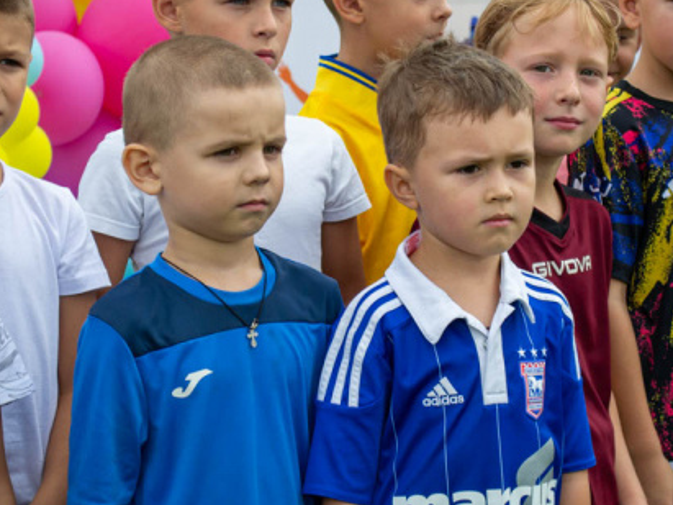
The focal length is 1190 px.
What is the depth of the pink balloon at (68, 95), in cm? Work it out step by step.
Edges: (65, 33), (57, 146)
Actual span ≈ 38.5 cm
Apparent span = √((65 - 57)² + (146 - 33)²) = 113 px
Distance from the camera = focal length × actual span / apparent span = 1190 × 38.5 / 113 = 405.4 cm
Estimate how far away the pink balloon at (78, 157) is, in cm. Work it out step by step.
Edges: (103, 113), (57, 184)
Actual span ≈ 31.5 cm
Apparent span = √((103 - 57)² + (184 - 113)²) = 85 px
Distance from the camera = focal length × actual span / apparent span = 1190 × 31.5 / 85 = 441.0 cm
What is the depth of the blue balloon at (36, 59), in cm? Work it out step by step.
Edges: (37, 37), (29, 86)
Actual span ≈ 15.6 cm
Apparent span = √((37 - 29)² + (86 - 37)²) = 50 px
Distance from the camera = focal length × actual span / apparent span = 1190 × 15.6 / 50 = 371.3 cm
